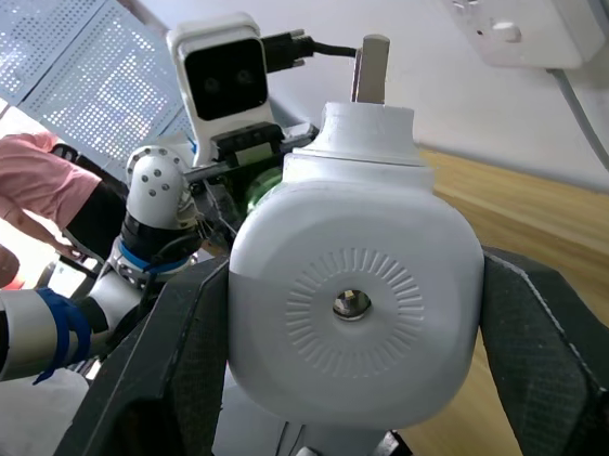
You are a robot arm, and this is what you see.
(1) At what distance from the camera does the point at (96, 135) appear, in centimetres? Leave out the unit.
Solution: 104.1
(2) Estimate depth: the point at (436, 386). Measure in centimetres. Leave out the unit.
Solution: 9.3
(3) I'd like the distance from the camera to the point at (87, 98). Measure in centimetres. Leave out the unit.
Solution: 101.5
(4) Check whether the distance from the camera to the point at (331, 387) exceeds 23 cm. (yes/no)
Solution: No.
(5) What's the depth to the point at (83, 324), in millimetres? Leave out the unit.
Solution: 325
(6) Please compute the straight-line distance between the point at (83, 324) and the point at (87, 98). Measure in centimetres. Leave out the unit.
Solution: 86.4
